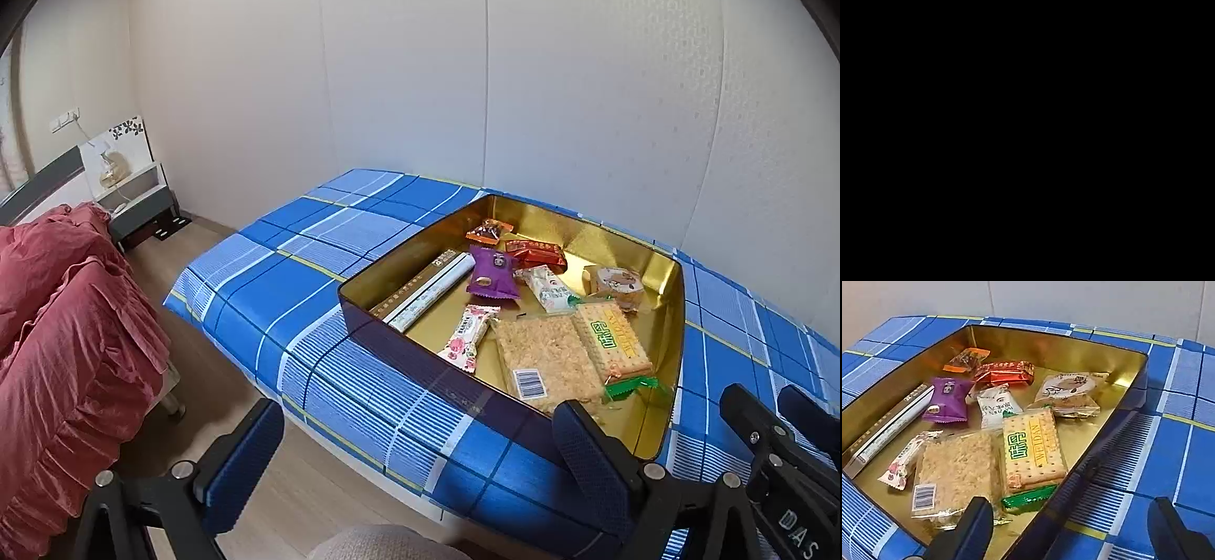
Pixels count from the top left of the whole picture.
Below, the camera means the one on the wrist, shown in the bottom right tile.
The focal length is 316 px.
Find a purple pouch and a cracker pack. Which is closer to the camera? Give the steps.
Purple pouch: pixel (945, 399), depth ≈ 33.8 cm
Cracker pack: pixel (1032, 453), depth ≈ 26.1 cm
Compare the depths: 26.1 < 33.8
Closer to the camera: cracker pack
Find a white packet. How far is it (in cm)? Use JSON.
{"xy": [997, 406], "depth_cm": 33.2}
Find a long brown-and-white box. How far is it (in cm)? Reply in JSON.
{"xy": [892, 426], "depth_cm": 33.1}
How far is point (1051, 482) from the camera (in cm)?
24.3
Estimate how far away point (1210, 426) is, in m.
0.312
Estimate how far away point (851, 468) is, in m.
0.287
